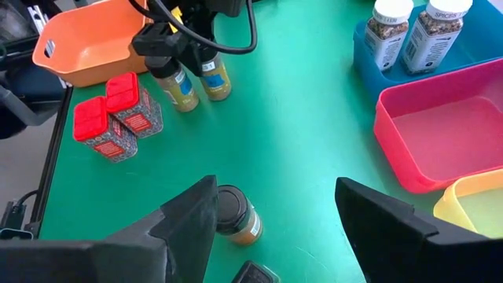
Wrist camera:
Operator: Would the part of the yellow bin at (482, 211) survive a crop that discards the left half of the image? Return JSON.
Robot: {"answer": "yes"}
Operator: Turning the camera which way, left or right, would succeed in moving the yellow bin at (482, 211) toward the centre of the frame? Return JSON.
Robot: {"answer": "right"}
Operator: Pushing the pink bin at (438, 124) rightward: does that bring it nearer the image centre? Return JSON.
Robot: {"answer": "no"}
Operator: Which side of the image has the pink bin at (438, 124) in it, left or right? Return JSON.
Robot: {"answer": "right"}
